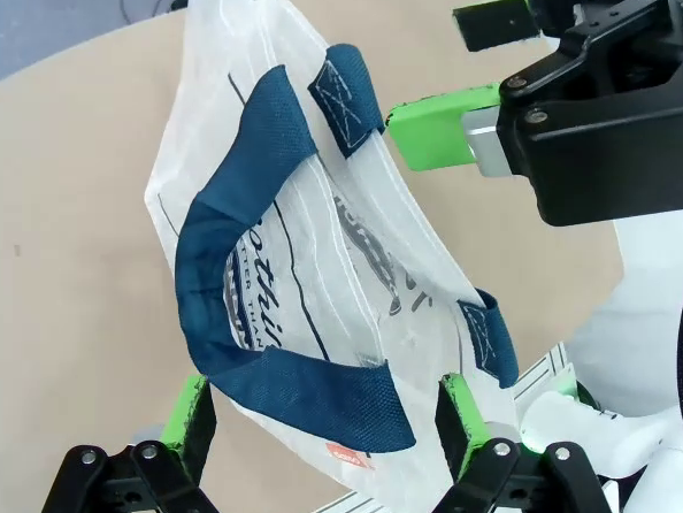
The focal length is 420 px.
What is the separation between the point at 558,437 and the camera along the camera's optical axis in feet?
2.258

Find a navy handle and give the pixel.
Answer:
(301, 389)

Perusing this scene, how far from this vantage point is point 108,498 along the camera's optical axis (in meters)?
0.087

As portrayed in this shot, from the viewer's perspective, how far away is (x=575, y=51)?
0.096 m

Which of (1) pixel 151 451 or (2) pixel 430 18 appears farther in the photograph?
(2) pixel 430 18

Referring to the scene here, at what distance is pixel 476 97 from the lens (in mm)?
115

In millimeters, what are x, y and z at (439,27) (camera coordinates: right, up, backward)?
(149, 342, -548)

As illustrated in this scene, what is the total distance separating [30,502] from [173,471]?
42.0cm

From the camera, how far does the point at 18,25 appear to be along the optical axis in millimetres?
905

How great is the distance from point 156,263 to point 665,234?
0.989 meters

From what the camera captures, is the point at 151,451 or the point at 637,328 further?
the point at 637,328

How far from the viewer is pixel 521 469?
0.277 feet

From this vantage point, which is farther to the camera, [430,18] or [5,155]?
[430,18]

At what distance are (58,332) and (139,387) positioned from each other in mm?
99

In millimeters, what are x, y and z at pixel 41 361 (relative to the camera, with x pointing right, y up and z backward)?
(-295, -104, -328)

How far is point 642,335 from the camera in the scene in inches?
33.56

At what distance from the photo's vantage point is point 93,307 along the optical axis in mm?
355

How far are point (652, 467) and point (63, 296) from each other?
84.6 centimetres
